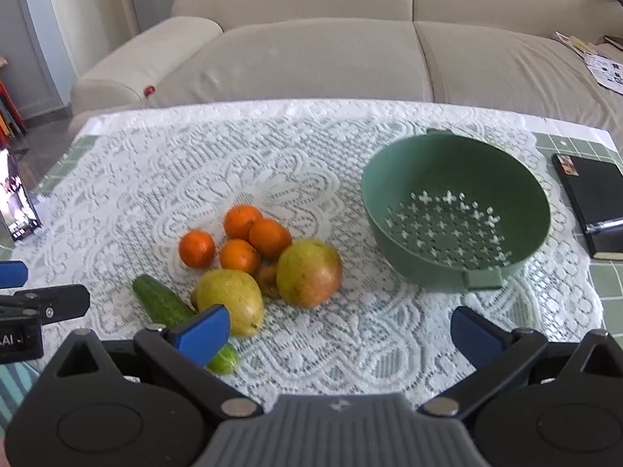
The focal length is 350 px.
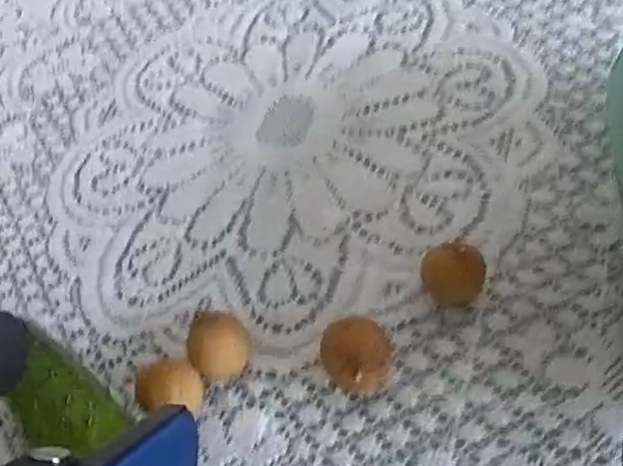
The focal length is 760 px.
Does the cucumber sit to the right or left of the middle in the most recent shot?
left
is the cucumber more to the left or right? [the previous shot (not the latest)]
left
